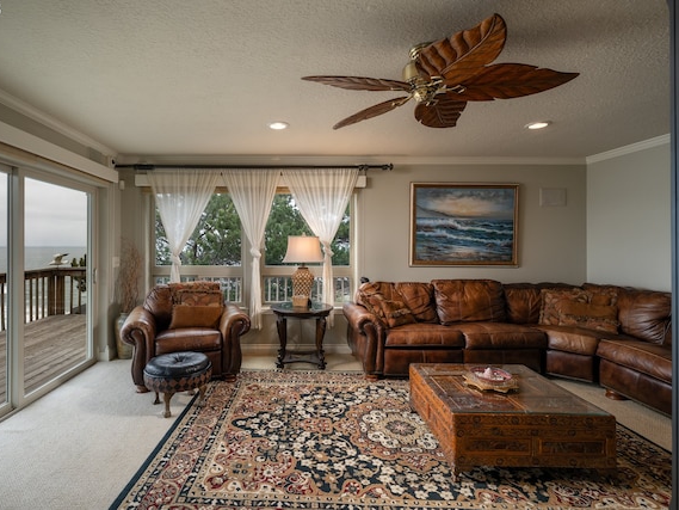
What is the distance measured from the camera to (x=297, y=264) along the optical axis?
4315 millimetres

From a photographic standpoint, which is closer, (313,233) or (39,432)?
(39,432)

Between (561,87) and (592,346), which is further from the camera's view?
(592,346)

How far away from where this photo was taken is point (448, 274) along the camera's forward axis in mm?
4345

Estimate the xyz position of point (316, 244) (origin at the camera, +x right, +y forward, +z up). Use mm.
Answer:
(-259, 3735, 119)

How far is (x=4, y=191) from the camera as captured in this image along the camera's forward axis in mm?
2549

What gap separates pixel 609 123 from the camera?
312 centimetres

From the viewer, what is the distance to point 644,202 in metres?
3.75

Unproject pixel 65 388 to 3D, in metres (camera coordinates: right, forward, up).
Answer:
(-2.56, 3.04, -1.25)

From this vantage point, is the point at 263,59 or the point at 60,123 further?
the point at 60,123

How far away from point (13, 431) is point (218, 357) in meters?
1.49

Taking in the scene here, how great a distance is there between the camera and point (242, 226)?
4.15 metres

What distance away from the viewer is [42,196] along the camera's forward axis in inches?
117

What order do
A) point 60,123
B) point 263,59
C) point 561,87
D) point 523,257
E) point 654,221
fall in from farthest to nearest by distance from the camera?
point 523,257
point 654,221
point 60,123
point 561,87
point 263,59

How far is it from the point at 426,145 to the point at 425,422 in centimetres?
276

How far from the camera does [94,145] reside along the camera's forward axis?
353 cm

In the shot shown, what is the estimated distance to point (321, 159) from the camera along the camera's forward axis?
4.15m

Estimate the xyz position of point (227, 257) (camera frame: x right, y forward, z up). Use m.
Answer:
(-1.46, 4.29, -0.03)

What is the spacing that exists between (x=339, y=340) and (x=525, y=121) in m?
3.08

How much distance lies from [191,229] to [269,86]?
236 cm

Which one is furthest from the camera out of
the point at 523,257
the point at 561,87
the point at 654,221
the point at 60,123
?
the point at 523,257

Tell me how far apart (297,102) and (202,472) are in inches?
102

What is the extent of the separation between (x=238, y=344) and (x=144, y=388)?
0.88 m
